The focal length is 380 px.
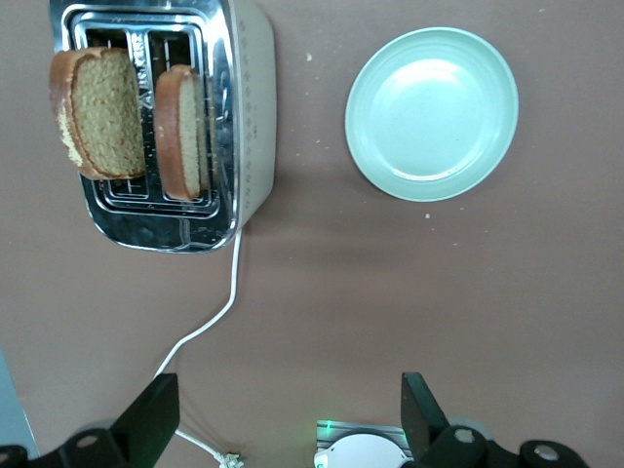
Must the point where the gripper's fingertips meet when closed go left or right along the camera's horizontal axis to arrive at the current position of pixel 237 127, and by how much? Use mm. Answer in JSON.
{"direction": "left", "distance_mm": 57}

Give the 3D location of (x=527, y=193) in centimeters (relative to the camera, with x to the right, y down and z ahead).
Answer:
(27.8, -5.8, 49.0)

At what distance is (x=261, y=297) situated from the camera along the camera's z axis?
586mm

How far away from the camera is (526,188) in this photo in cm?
48.8

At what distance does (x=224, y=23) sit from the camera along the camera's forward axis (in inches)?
11.48

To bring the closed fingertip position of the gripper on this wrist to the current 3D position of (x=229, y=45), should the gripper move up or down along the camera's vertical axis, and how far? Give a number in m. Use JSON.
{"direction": "up", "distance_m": 0.215}

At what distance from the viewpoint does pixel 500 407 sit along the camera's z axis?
0.617 m

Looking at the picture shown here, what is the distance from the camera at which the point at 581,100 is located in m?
0.445

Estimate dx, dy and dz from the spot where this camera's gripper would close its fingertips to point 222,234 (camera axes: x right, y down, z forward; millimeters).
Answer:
(-77, -66, 193)

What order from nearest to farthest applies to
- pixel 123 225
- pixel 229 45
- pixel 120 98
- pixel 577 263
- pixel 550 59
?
pixel 229 45 < pixel 120 98 < pixel 123 225 < pixel 550 59 < pixel 577 263

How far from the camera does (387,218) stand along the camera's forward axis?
52.1 cm

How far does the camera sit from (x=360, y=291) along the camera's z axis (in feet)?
1.852

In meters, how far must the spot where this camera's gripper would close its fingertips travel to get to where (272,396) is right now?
0.540

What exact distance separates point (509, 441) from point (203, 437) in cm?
55.0

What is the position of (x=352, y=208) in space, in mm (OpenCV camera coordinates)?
(51, -41, 520)

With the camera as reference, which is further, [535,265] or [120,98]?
[535,265]

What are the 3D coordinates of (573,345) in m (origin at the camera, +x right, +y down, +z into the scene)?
(0.389, 0.162, 0.562)

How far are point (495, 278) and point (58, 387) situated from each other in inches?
31.01

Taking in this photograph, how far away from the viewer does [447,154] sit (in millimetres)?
475

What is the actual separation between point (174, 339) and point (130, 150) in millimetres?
391

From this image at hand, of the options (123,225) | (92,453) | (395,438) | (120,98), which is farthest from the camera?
(395,438)

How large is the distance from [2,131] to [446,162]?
24.05 inches

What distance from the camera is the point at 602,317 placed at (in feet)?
1.777

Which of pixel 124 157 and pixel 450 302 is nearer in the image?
pixel 124 157

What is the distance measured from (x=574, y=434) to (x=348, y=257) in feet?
1.608

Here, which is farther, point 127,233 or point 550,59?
point 550,59

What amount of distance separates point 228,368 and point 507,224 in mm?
492
